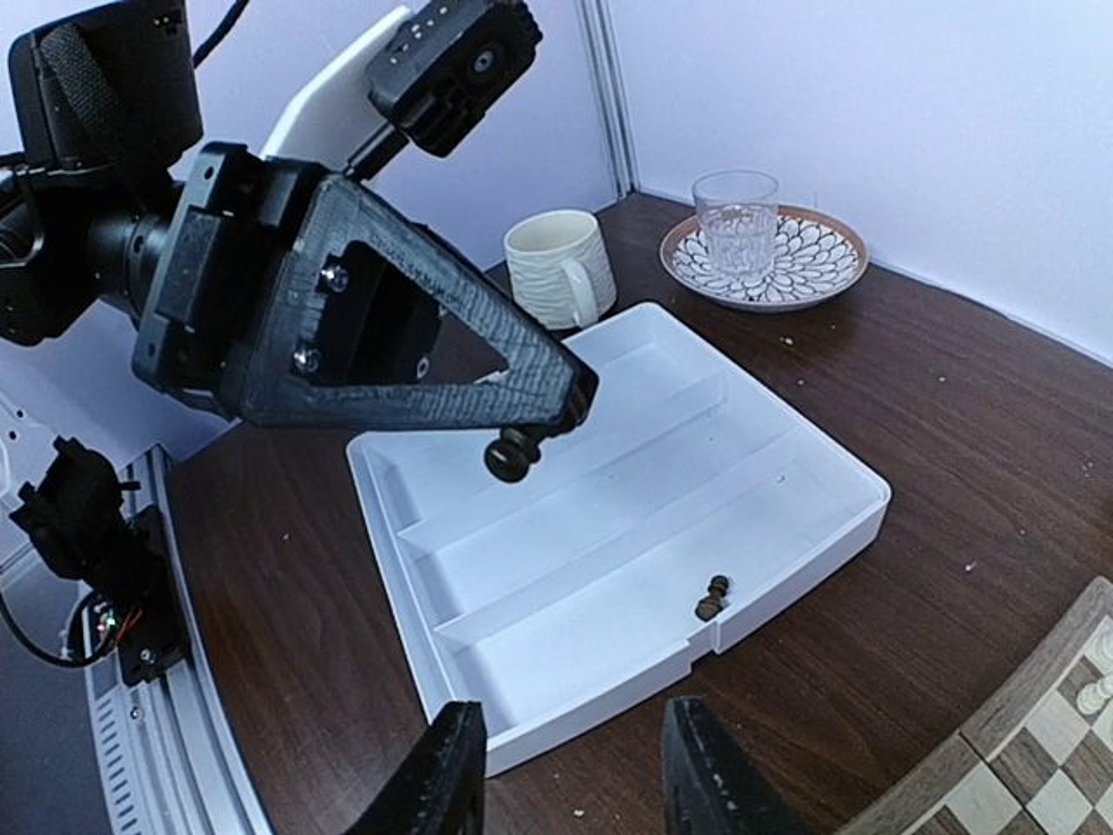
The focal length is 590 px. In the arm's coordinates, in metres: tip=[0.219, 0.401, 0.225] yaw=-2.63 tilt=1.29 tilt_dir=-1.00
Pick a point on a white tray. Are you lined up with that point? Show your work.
White tray: at (546, 592)
Going straight down, the gripper lands: below the image
Offset right in the image ≈ -0.053 m
Offset up in the image ≈ 0.155 m
Image right, in the arm's axes = (cos(yaw), sin(yaw)) = (cos(-2.63), sin(-2.63)) = (-0.872, -0.490)
Image up, in the arm's axes = (-sin(yaw), cos(yaw)) = (0.490, -0.872)
Move = offset right × image right + offset up × image up = -0.053 × (-0.872, -0.490) + 0.155 × (0.490, -0.872) = (0.122, -0.109) m
Goal = tip + move = (0.219, 0.401) + (0.122, -0.109) = (0.341, 0.292) m
Length of the move = √(0.122² + (-0.109)²) = 0.164 m
Lined up (within 0.02 m)? 0.164 ≥ 0.02, so no
